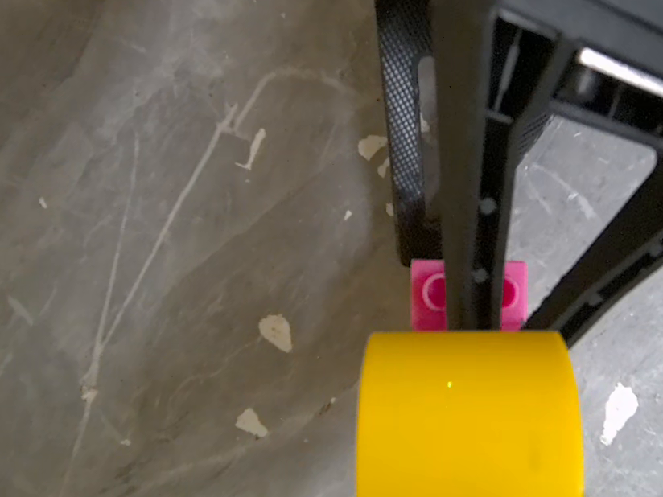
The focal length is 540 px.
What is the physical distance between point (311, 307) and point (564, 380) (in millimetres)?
121

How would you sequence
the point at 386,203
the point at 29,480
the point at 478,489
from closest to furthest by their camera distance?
1. the point at 478,489
2. the point at 386,203
3. the point at 29,480

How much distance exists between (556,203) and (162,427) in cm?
15.0

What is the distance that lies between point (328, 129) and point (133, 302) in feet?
0.276

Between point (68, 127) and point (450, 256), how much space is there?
15.1 centimetres

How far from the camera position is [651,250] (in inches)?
3.97

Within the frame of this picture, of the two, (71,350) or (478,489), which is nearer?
(478,489)

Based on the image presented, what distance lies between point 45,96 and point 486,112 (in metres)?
0.166

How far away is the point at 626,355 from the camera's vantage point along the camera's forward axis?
0.168m

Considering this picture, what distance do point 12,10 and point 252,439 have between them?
15.4 cm

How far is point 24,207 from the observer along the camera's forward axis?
205 millimetres

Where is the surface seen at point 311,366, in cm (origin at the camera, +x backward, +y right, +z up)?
(-18.8, -0.5, -3.7)

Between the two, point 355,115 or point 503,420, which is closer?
point 503,420

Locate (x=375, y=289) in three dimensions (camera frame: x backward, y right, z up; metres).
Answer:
(-0.184, 0.016, -0.013)

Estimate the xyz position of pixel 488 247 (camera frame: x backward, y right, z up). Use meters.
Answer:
(-0.102, 0.031, 0.000)

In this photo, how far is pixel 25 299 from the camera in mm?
205

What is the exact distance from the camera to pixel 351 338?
185 mm

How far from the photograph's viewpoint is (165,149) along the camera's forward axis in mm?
197

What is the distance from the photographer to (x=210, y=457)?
0.635 ft

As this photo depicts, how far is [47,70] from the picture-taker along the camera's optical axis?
0.204m

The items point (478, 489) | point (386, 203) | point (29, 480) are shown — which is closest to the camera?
point (478, 489)

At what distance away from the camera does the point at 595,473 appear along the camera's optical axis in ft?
0.557

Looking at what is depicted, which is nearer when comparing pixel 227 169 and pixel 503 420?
pixel 503 420
